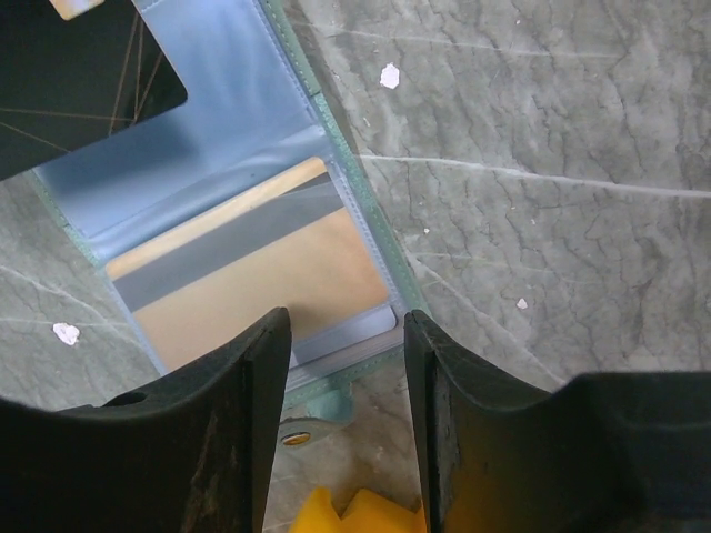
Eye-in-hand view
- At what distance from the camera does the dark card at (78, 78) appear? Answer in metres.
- about 0.097 meters
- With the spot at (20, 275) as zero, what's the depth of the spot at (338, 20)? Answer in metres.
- about -0.024 meters
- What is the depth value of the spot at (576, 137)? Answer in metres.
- about 0.153 meters
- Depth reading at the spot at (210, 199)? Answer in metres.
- about 0.148 meters
